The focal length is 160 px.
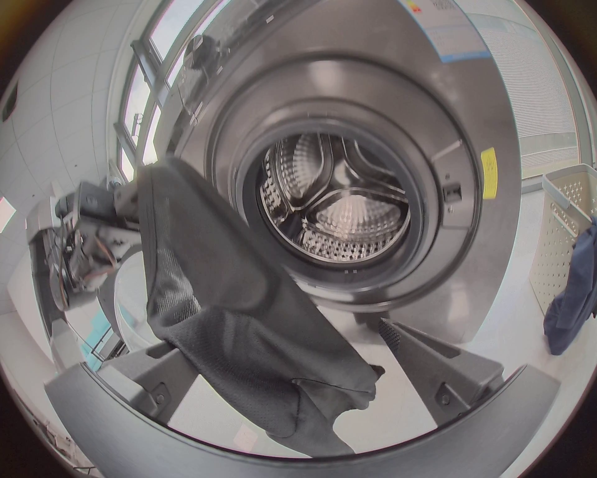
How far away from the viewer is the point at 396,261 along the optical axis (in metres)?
0.229

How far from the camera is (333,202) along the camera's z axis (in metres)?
0.539

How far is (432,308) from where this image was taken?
0.238 metres

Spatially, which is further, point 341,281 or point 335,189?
point 335,189

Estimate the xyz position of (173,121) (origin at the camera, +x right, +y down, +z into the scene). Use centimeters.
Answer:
(-23.2, -21.8, 21.2)

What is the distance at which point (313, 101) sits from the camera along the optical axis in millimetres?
149

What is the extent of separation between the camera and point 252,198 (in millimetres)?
318

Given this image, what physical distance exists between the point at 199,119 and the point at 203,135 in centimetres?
2.8

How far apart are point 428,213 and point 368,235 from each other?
0.372 metres

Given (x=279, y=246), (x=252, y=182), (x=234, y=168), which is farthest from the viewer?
(x=279, y=246)

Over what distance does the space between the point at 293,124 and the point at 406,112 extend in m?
0.126

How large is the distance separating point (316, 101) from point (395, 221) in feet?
1.486

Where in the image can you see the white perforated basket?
(566, 206)

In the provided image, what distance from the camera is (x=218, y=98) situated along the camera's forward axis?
17.0 centimetres

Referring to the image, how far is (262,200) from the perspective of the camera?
0.367 metres

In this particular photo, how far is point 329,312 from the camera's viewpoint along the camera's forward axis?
1.284 ft

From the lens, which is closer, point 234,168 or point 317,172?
point 234,168

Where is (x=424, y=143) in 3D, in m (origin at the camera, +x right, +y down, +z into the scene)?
(0.131, -0.099, 0.126)
